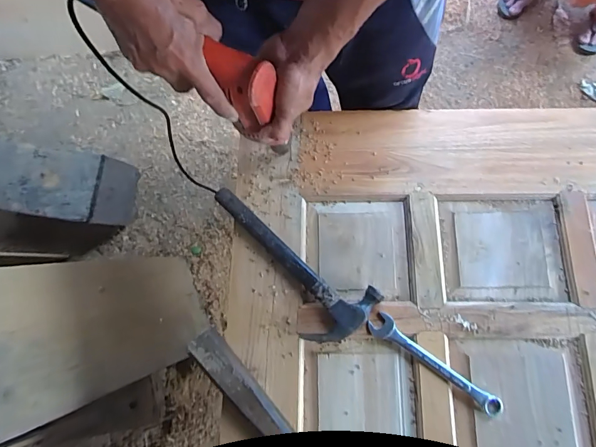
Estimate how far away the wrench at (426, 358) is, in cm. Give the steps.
Edge pixels: (369, 320), (496, 415)
Actual size across the line of sight ≈ 21.6 cm
Size in the image = √((496 − 369)² + (415 − 320)²) = 159 px
Focal length ≈ 390 px
Depth = focal length × actual size ÷ size in the image = 390 × 21.6 ÷ 159 = 53.0 cm
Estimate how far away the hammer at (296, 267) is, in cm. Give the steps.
Edge pixels: (215, 193), (377, 302)
Actual size across the line of sight ≈ 28.2 cm
Size in the image = √((377 − 215)² + (302 − 193)²) = 195 px
Depth = focal length × actual size ÷ size in the image = 390 × 28.2 ÷ 195 = 56.4 cm
